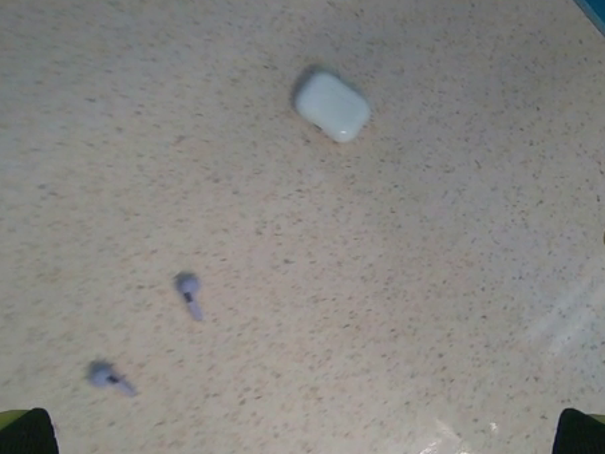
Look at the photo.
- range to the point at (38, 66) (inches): 16.0
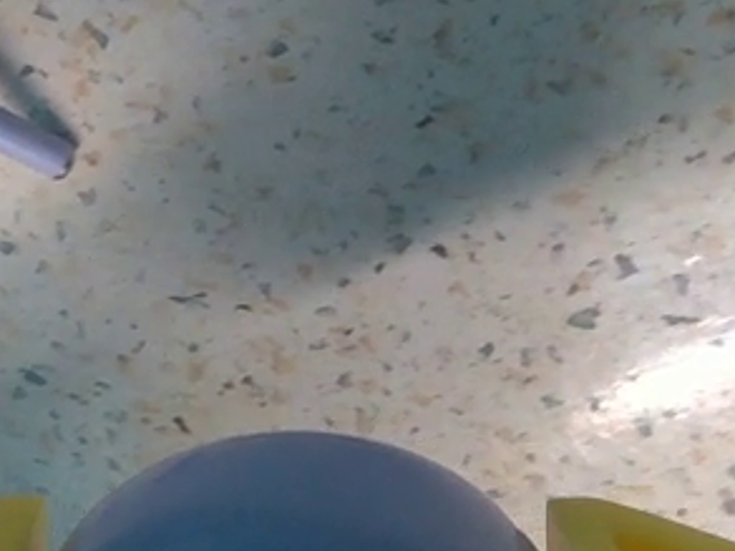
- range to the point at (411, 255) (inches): 5.5
